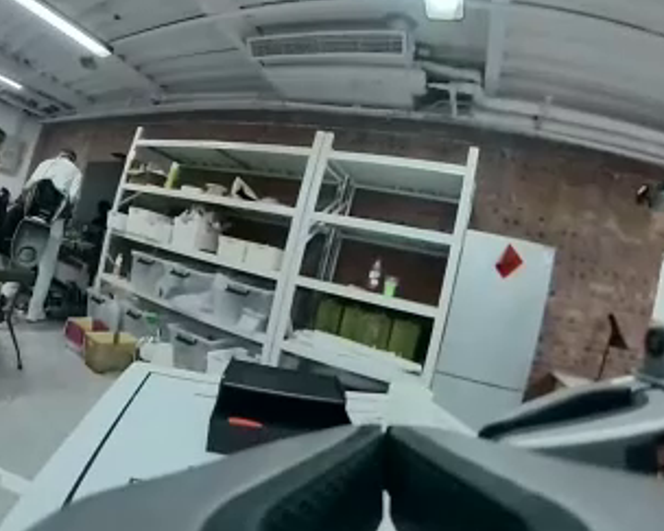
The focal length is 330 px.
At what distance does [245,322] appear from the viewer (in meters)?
2.192

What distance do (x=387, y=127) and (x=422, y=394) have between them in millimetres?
2554

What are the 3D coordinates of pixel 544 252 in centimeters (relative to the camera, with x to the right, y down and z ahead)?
(121.2, -7.5, 164.8)

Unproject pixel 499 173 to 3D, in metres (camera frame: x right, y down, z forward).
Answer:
(1.328, -0.747, 2.379)

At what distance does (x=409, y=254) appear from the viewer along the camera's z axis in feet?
8.169

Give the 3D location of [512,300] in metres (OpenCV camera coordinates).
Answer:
(1.020, 0.203, 1.697)

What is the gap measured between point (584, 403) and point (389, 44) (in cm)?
244.8

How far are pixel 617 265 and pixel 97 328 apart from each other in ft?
14.196

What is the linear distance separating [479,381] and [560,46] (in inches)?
90.68

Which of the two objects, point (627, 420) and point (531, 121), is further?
point (531, 121)

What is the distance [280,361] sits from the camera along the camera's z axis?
2431 millimetres

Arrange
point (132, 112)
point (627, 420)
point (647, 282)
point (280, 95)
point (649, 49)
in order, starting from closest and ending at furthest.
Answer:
point (627, 420) < point (649, 49) < point (647, 282) < point (280, 95) < point (132, 112)

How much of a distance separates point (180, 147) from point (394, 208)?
6.359 ft

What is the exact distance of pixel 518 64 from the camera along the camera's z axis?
6.614ft

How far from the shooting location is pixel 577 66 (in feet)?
5.826

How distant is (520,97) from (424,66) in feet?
3.189

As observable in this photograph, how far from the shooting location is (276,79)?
8.735ft

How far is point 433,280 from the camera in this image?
2.402 m

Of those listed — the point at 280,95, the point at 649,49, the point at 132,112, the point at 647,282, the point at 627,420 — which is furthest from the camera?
the point at 132,112

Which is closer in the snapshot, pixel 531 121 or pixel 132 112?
pixel 531 121

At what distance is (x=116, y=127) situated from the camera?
418.2 cm

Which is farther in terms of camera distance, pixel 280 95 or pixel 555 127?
pixel 280 95

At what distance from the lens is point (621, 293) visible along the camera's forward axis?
193.9cm
